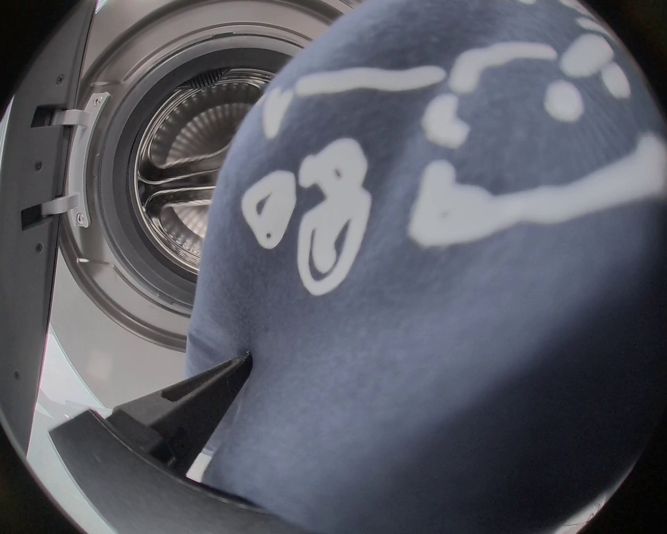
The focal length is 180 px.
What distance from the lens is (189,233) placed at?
375 millimetres

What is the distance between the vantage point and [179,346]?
0.598 feet

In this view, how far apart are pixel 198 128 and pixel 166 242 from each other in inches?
10.87

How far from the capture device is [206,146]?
30.7cm

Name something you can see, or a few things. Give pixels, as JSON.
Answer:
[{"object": "cloth", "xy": [445, 278]}]

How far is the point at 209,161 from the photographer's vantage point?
32.2 centimetres

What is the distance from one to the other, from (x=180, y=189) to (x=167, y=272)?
0.934ft

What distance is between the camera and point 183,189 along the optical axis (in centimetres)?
32.6

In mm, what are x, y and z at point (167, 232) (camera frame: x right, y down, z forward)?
(-398, -80, 336)

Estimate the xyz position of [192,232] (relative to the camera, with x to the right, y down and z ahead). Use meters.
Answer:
(-0.352, -0.086, 0.380)

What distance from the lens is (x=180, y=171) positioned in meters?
0.30

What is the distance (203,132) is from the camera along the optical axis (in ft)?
0.96

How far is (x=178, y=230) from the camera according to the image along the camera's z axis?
0.35 meters
